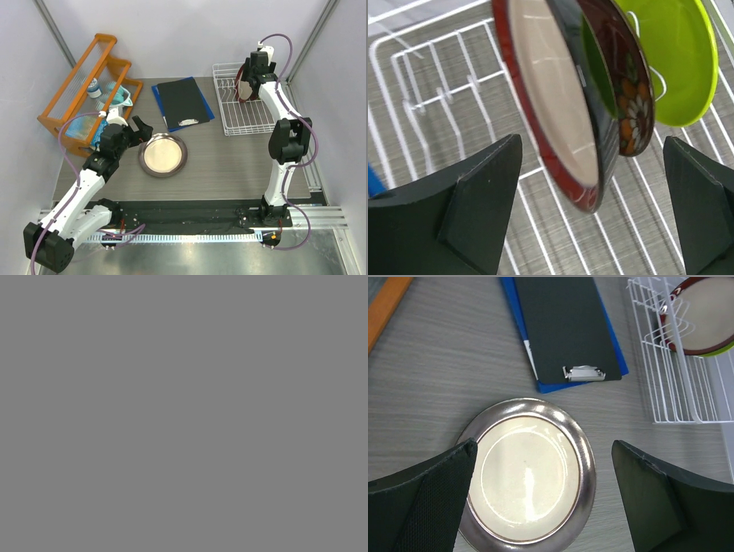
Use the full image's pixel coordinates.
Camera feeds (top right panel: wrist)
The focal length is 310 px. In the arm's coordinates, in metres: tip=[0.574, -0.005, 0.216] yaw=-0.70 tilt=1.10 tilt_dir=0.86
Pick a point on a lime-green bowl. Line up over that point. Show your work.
Lime-green bowl: pixel (678, 35)
Where the gripper would land: (590, 143)
Offset right in the picture ≈ 0.074 m
Offset up in the picture ≈ 0.102 m
Picture right, in the arm's axes = (cos(yaw), sin(yaw)) = (cos(-0.70), sin(-0.70)) = (0.765, -0.644)
Picture up, in the arm's axes = (-sin(yaw), cos(yaw)) = (0.644, 0.765)
Move = offset right * picture right + offset up * picture up = 0.074 * (0.765, -0.644) + 0.102 * (0.644, 0.765) = (0.122, 0.030) m
Goal = tip + move = (0.574, -0.005) + (0.122, 0.030) = (0.696, 0.025) m
Length of the move = sqrt(0.122^2 + 0.030^2) = 0.126 m
Lined up to begin with (within 0.02 m)? 0.126 >= 0.02, so no
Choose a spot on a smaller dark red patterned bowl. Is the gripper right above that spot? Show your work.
Smaller dark red patterned bowl: pixel (620, 70)
Where the gripper would land: (590, 143)
Offset right in the picture ≈ 0.023 m
Offset up in the picture ≈ 0.063 m
Picture right, in the arm's axes = (cos(yaw), sin(yaw)) = (cos(-0.70), sin(-0.70)) = (0.765, -0.644)
Picture up, in the arm's axes = (-sin(yaw), cos(yaw)) = (0.644, 0.765)
Move = offset right * picture right + offset up * picture up = 0.023 * (0.765, -0.644) + 0.063 * (0.644, 0.765) = (0.058, 0.033) m
Goal = tip + move = (0.574, -0.005) + (0.058, 0.033) = (0.632, 0.028) m
Length of the move = sqrt(0.058^2 + 0.033^2) = 0.067 m
Lined up (within 0.02 m)? 0.067 >= 0.02, so no
